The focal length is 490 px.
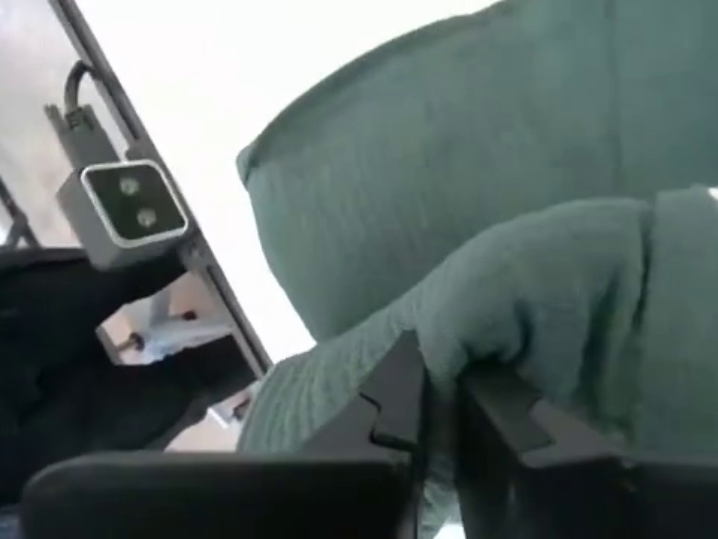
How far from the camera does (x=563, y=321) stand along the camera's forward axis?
0.302 feet

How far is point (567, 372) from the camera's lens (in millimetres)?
95

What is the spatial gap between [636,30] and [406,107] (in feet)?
0.269

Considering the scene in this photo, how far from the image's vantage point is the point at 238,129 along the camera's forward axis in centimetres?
26.2

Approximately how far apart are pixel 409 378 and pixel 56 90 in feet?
5.922

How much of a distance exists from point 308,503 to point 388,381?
4.5 cm

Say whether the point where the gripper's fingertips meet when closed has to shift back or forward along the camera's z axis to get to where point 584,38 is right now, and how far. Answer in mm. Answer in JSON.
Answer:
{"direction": "forward", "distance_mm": 56}

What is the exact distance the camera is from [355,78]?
0.592 ft

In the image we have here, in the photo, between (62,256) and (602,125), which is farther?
(62,256)

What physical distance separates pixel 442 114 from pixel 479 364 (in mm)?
114

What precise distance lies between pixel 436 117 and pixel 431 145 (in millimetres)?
10

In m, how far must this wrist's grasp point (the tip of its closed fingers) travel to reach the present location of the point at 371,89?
0.112

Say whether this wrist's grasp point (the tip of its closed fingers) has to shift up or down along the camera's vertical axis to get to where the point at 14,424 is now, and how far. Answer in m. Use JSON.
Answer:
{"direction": "down", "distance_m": 0.171}

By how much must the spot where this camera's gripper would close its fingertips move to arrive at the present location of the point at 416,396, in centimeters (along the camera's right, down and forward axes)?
(-0.7, 0.0, -3.5)

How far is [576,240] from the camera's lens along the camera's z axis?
0.315 ft

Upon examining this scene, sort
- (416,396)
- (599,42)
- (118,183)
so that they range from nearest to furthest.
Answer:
(416,396) < (599,42) < (118,183)

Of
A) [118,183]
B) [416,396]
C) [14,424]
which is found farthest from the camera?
[14,424]

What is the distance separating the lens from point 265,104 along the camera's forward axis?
251mm

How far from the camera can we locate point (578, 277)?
94 millimetres

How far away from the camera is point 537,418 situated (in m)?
0.065

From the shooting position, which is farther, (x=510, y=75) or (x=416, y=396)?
(x=510, y=75)

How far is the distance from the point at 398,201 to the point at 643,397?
0.102 m

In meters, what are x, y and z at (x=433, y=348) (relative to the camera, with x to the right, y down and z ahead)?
(0.014, 0.015, 0.091)

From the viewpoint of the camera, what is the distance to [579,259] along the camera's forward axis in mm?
95

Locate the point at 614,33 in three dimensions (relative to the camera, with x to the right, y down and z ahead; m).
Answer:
(0.088, -0.081, 0.162)

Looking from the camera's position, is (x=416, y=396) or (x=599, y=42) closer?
(x=416, y=396)

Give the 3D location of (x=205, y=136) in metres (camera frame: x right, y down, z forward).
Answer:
(-0.085, -0.074, 0.273)
